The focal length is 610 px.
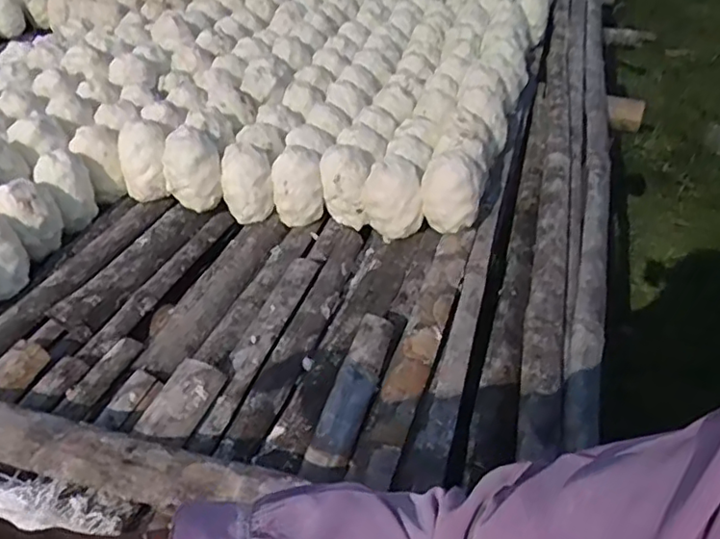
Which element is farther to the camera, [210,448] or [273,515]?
[210,448]

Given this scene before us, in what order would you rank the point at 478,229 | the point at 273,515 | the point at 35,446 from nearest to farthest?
1. the point at 273,515
2. the point at 35,446
3. the point at 478,229

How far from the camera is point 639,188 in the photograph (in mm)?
1891

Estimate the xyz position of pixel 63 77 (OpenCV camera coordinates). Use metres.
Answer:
(-0.479, -0.310, 0.982)

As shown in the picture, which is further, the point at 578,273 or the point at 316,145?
the point at 316,145

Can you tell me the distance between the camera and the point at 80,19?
1221 mm

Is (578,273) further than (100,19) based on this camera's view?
No

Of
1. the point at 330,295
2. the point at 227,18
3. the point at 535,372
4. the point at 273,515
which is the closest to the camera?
the point at 273,515

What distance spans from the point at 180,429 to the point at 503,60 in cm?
82.4

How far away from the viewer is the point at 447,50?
1146 millimetres

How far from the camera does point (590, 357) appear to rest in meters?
0.69

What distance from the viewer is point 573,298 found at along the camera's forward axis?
0.76m

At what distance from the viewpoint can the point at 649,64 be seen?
2.36 metres

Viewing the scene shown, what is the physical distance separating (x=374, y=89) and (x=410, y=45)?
6.56 inches

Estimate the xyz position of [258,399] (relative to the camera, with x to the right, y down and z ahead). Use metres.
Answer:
(-0.107, 0.137, 0.639)

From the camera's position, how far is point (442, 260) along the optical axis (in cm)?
80.9

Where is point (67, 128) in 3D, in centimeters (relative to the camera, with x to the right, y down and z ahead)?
(-43.7, -21.1, 91.2)

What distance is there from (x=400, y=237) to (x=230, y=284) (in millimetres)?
244

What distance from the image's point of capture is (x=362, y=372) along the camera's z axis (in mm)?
643

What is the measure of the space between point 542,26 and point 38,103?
1002 millimetres

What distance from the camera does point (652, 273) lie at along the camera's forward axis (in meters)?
1.70

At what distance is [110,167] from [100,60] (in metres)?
0.26

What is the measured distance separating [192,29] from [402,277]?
27.24 inches
